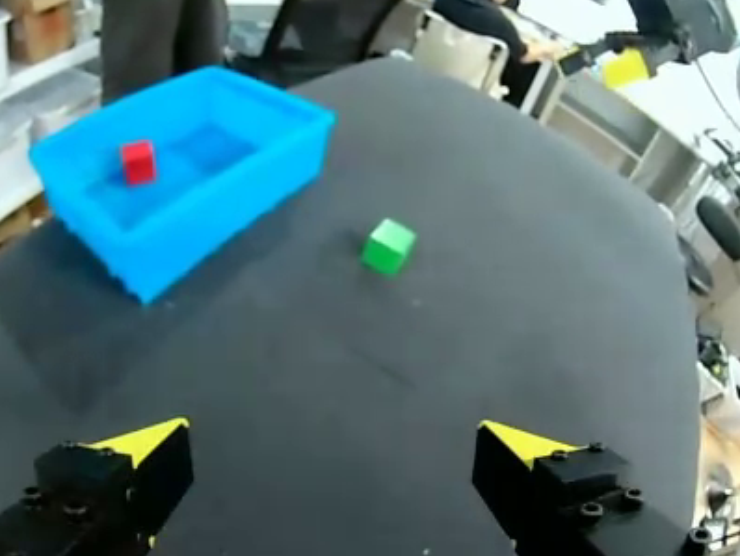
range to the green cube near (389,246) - 0.306 metres.
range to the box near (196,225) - 0.250 metres.
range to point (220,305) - 0.261 metres.
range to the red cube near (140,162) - 0.298 metres.
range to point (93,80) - 1.067 metres.
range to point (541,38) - 1.912 metres.
